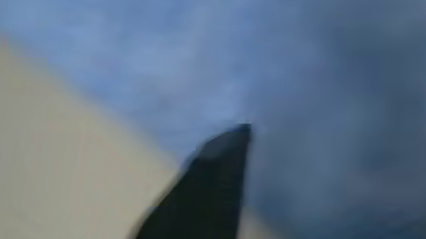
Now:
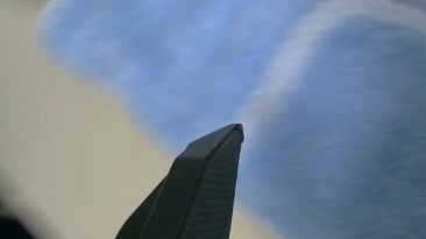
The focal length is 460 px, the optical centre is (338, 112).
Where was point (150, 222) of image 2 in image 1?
on the gripper
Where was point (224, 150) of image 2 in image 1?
on the gripper
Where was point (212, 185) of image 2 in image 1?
on the gripper
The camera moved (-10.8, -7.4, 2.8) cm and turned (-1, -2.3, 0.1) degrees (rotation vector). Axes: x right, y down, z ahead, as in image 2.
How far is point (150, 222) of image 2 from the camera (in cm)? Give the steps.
In image 1: it moves with the camera, so can't triangulate
Estimated depth ≈ 8.6 cm
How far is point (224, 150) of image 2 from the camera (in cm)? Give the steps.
In image 1: it moves with the camera, so can't triangulate
Estimated depth ≈ 11.4 cm
